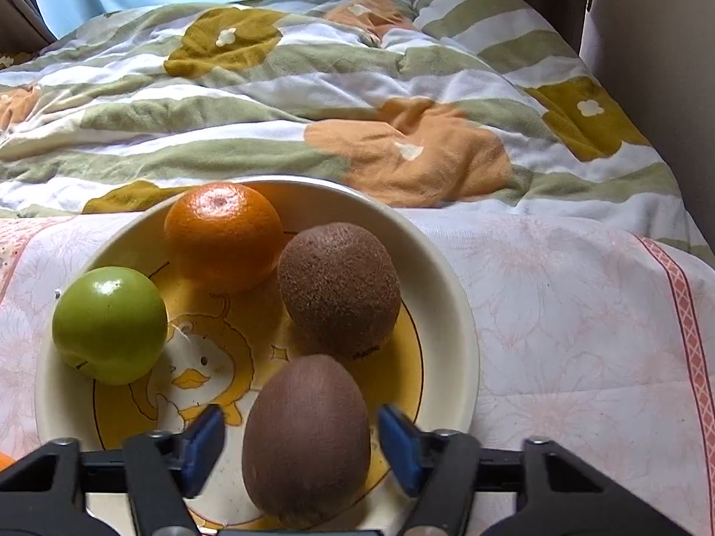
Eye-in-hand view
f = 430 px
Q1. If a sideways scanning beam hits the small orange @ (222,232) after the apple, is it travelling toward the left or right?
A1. right

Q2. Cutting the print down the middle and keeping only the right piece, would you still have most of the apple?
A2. no

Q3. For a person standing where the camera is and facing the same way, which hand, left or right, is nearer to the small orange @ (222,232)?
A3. left

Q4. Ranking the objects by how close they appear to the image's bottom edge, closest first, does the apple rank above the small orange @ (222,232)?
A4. yes

